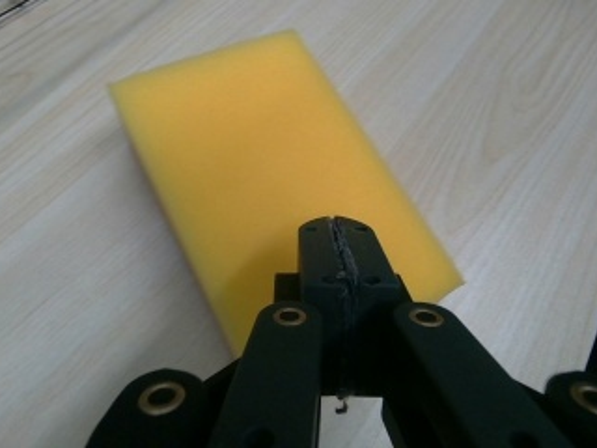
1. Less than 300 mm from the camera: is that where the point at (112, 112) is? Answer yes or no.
yes
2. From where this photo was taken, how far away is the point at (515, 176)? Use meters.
It's roughly 0.178 m from the lens.
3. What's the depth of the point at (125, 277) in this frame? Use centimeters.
13.4 cm.
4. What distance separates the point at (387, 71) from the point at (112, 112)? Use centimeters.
Just about 12.1 cm.
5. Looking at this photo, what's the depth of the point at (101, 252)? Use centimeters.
Its depth is about 13.6 cm.
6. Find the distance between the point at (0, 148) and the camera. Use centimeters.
About 14.3 cm.
